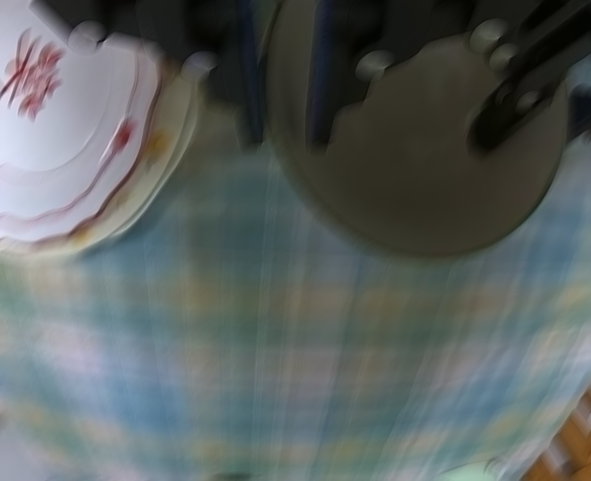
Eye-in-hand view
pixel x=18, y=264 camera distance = 8.5 inches
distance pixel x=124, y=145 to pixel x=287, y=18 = 3.4 inches
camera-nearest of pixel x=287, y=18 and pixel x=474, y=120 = pixel x=287, y=18
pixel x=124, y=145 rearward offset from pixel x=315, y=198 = 0.8 inches
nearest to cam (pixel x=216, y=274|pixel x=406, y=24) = pixel x=406, y=24
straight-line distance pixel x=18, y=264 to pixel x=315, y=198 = 9.1 inches
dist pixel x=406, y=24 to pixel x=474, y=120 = 4.2 inches
